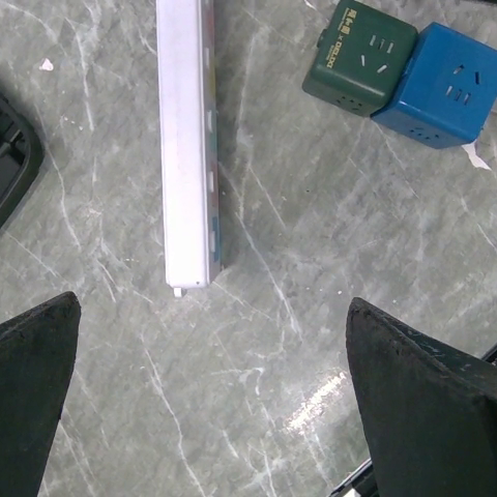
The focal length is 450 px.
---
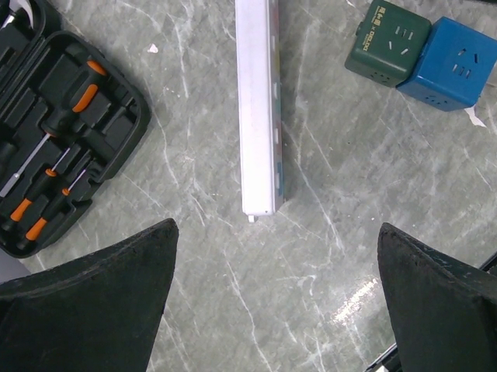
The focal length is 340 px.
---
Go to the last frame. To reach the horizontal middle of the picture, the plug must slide left.
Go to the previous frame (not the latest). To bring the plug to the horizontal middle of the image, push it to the left.
